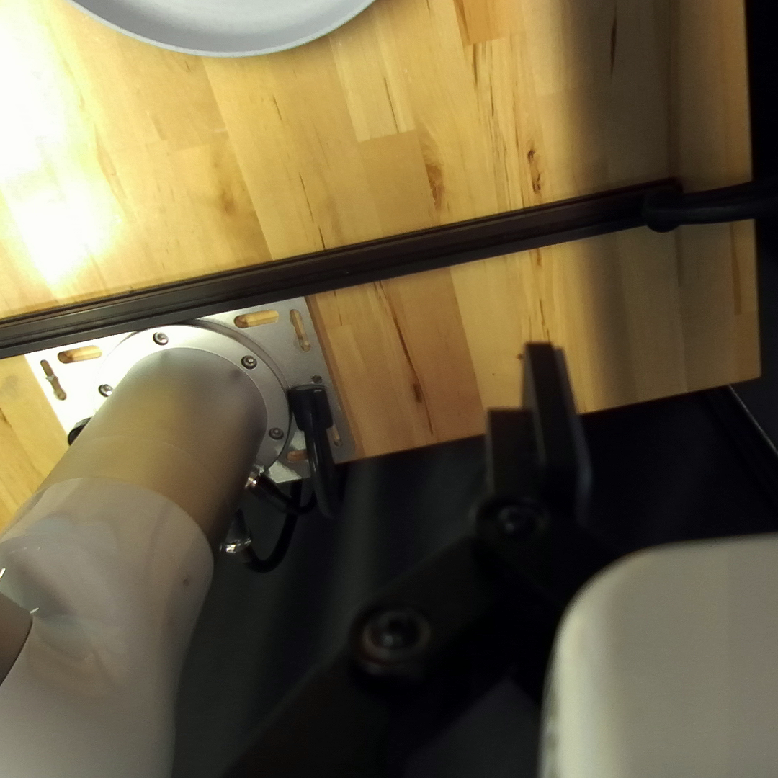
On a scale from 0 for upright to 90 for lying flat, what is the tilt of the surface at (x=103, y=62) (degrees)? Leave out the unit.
90
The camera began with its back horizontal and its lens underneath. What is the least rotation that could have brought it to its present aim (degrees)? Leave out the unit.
29
